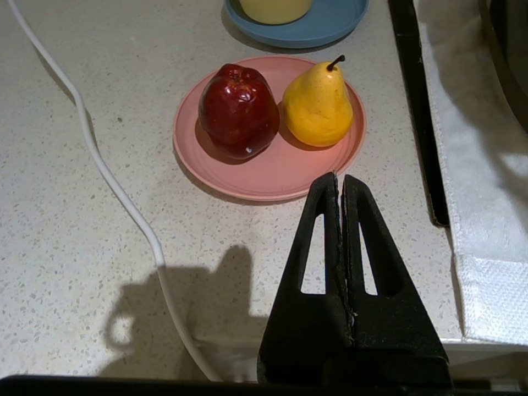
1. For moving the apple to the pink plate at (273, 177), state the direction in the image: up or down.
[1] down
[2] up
1
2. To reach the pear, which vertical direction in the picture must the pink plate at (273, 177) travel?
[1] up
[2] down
1
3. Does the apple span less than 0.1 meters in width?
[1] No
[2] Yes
2
